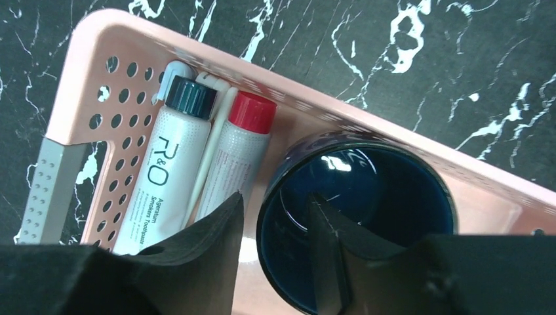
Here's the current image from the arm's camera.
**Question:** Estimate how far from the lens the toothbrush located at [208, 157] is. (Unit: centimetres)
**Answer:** ~18.1 centimetres

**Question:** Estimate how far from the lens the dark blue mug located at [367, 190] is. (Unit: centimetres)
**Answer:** ~19.8 centimetres

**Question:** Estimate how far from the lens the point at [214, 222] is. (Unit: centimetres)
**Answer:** ~9.9 centimetres

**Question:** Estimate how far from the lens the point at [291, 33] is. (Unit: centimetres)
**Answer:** ~19.4 centimetres

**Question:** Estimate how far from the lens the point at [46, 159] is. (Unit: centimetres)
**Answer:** ~13.0 centimetres

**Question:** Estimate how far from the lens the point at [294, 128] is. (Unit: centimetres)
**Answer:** ~20.1 centimetres

